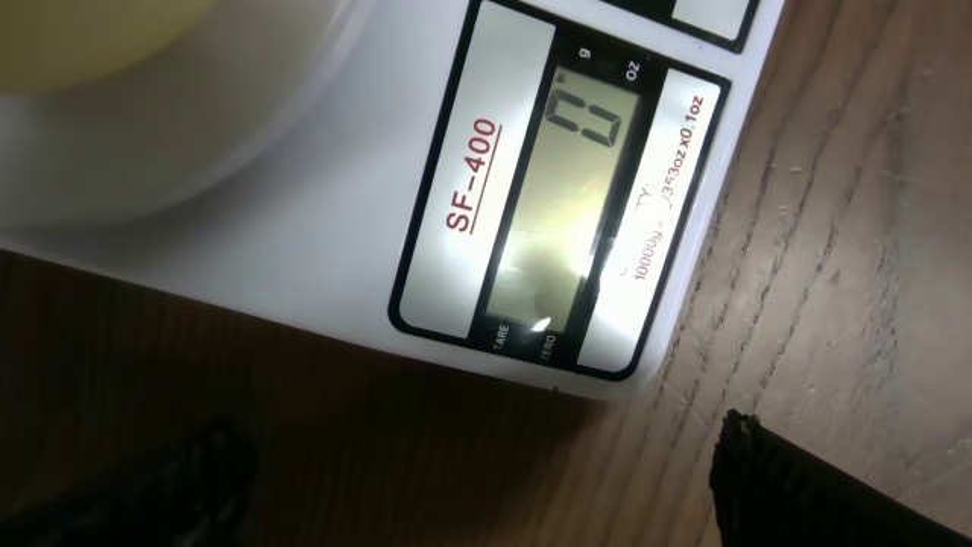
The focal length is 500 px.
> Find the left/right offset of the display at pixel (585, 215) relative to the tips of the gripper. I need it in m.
0.021m to the right.
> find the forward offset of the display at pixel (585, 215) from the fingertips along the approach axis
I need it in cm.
2.7cm ahead.
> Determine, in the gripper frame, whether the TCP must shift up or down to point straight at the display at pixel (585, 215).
The gripper should go up.
